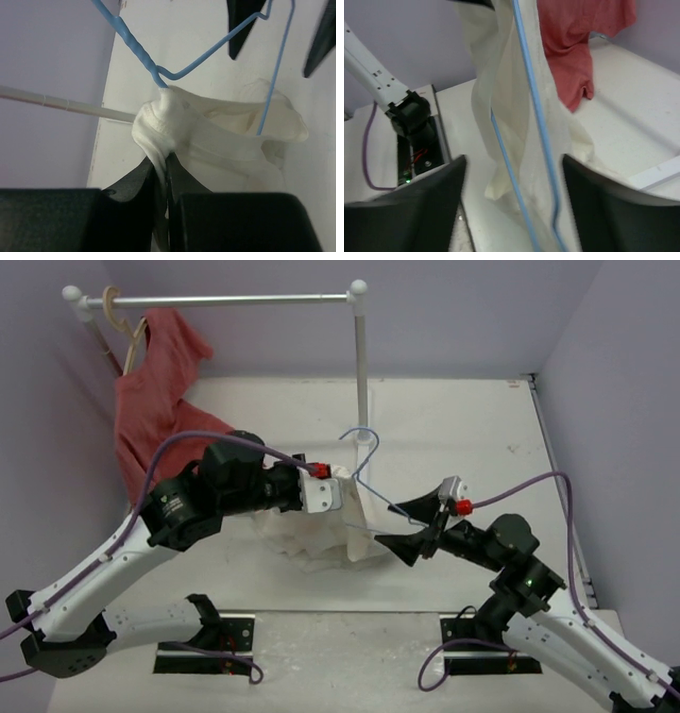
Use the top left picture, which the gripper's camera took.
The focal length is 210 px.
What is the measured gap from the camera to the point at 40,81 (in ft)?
1.999

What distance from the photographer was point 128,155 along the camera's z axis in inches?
25.02

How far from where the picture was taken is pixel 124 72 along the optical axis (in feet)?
2.355

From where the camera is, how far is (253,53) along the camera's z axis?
1.549 ft

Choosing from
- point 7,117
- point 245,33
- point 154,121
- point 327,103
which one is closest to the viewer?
point 154,121

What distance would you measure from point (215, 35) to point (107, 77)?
0.432m

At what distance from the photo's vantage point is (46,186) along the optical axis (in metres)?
0.636

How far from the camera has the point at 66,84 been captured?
67.5cm

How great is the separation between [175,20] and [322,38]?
55.6 centimetres

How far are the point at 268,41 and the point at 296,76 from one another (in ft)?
0.352

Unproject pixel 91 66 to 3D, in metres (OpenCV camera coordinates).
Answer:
(-0.295, -0.223, 0.747)

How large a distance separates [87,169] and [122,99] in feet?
0.965

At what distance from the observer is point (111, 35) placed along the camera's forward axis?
807 millimetres

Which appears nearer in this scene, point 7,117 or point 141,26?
point 7,117

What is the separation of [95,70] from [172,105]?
0.720 metres

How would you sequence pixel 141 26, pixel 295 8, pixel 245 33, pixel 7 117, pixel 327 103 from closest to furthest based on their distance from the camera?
1. pixel 245 33
2. pixel 327 103
3. pixel 295 8
4. pixel 7 117
5. pixel 141 26

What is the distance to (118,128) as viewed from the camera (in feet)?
2.246

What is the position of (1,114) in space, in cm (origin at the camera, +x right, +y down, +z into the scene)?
(-44.9, -3.4, 53.4)

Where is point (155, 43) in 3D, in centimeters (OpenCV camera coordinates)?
(-4.9, -26.9, 65.4)

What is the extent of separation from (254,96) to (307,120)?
4.41 inches

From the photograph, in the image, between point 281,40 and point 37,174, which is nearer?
point 281,40

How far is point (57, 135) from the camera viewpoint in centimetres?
65.7

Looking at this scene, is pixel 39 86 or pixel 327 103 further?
pixel 39 86
